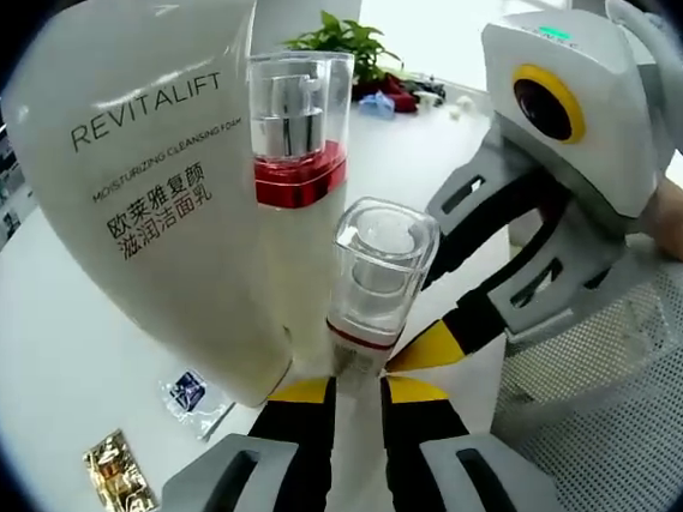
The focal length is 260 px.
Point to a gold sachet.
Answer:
[114, 475]

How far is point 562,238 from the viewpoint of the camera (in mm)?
73

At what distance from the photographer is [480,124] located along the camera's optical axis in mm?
925

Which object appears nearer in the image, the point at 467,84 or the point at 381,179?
the point at 381,179

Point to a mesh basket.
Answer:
(613, 381)

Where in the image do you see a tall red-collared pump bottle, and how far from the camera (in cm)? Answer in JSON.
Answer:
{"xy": [299, 140], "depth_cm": 7.3}

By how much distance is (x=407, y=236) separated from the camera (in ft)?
0.25

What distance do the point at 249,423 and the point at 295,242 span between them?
4.75 inches

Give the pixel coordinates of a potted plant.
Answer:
[345, 34]

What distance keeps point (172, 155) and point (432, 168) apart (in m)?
0.44

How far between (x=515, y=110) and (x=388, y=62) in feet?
5.41

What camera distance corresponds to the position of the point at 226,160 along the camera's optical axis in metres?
0.05

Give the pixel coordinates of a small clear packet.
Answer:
[187,395]

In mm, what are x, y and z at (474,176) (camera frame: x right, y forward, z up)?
(64, 107, 39)

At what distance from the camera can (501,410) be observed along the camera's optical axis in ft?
0.47

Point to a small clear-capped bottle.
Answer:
[375,278]

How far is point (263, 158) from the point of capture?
73mm

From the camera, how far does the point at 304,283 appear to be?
100 mm

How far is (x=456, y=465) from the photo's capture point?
0.04 m

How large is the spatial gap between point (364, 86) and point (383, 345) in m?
0.95

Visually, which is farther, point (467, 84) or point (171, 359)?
point (467, 84)

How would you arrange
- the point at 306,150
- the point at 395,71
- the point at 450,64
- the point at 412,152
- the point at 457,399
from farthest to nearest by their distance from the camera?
the point at 450,64
the point at 395,71
the point at 412,152
the point at 457,399
the point at 306,150

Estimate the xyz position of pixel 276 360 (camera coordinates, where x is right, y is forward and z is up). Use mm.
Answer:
(-31, 110, -49)
